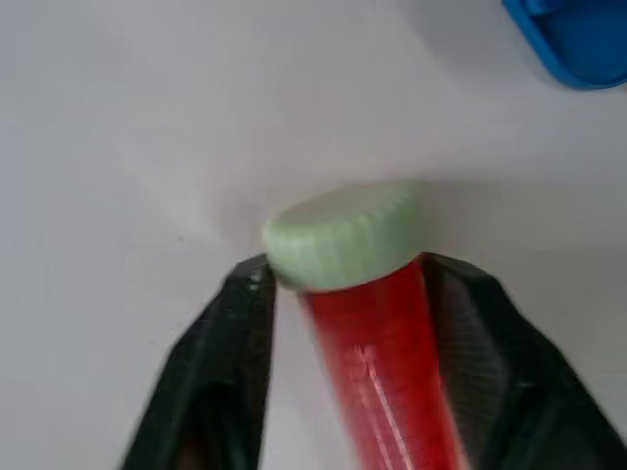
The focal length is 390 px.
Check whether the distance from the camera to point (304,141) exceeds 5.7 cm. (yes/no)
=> Yes
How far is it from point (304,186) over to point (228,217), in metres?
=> 0.022 m
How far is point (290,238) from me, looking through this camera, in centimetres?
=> 8.7 cm
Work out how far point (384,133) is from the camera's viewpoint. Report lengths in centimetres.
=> 10.0 cm
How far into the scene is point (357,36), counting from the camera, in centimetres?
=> 9.5 cm
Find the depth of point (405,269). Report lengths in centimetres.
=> 9.1 cm
